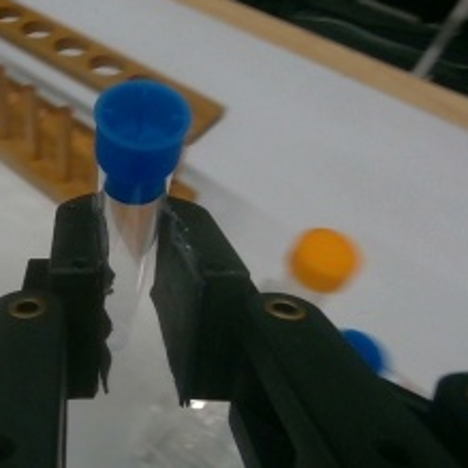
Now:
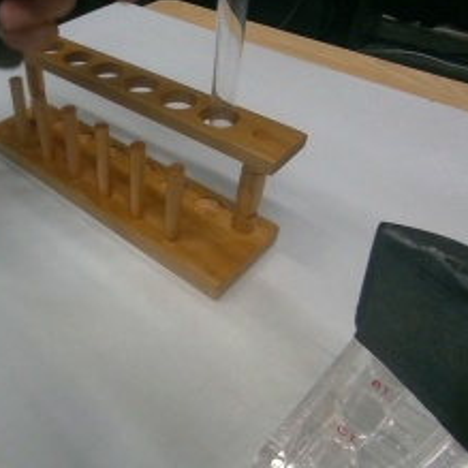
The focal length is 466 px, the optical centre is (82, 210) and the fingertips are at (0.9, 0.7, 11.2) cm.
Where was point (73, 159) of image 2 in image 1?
[2, 119]
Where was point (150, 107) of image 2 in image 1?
[78, 72]
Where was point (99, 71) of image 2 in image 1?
[30, 30]
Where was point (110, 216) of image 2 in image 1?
[36, 178]
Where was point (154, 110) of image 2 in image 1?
[82, 74]
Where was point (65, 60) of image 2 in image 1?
out of view
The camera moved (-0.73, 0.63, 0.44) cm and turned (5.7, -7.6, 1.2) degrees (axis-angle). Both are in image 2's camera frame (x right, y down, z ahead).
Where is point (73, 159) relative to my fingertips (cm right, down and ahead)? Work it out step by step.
In image 1: (2, 119)
Lens distortion: small
Corrected for the turn = (2, 119) rotated by (-5.7, 7.6, -1.2) degrees = (64, 168)
Parallax in x = 64 - 73 = -9 px, too small to triangulate
Estimated depth ~ 33.5 cm
Right of the camera = (x - centre x) * depth / focal length = (73 - 82) * 33.5 / 466 = -0.6 cm
Down from the camera = (y - centre y) * depth / focal length = (159 - 210) * 33.5 / 466 = -3.7 cm
Offset = (right, down, depth) - fingertips = (-0.6, -3.7, 33.5) - (0.9, 0.7, 11.2) = (-1.5, -4.4, 22.3) cm
Between the fingers? no
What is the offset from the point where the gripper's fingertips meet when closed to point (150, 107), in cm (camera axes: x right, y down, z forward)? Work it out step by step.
In image 1: (78, 72)
Lens distortion: small
Corrected for the turn = (78, 72) rotated by (-5.7, 7.6, -1.2) degrees = (137, 120)
Parallax in x = 137 - 150 = -13 px
Pixels from centre = 137 - 82 = 55 px
Depth = (focal length * move right - pixels from centre * move ahead) / parallax = (466 * (-0.73) - 55 * 0.44) / (-13) = (-340.18 - 24.2) / (-13) = -364.38 / (-13) = 28.0 cm
Right of the camera = (x - centre x) * depth / focal length = (150 - 82) * 28.0 / 466 = 4.1 cm
Down from the camera = (y - centre y) * depth / focal length = (107 - 210) * 28.0 / 466 = -6.2 cm
Offset = (right, down, depth) - fingertips = (4.1, -6.2, 28.0) - (0.9, 0.7, 11.2) = (3.2, -6.9, 16.8) cm
Between the fingers? no
